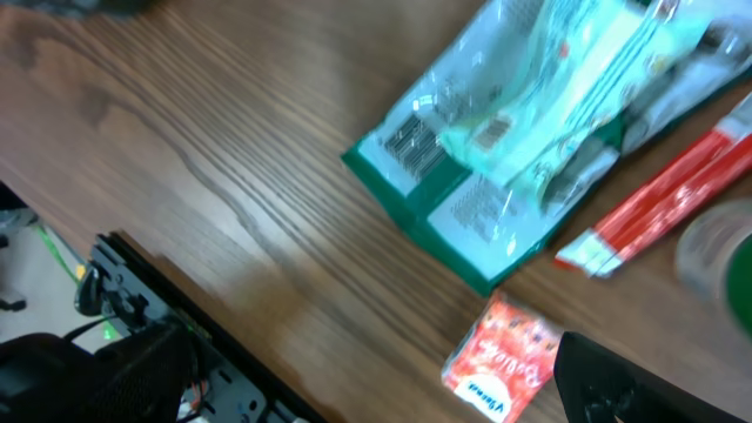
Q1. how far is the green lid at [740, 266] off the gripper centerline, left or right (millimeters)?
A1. right: 155 millimeters

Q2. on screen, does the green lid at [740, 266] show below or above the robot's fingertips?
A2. above

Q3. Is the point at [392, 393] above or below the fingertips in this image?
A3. below

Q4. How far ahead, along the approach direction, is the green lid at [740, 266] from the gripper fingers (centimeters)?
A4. about 6.4 centimeters

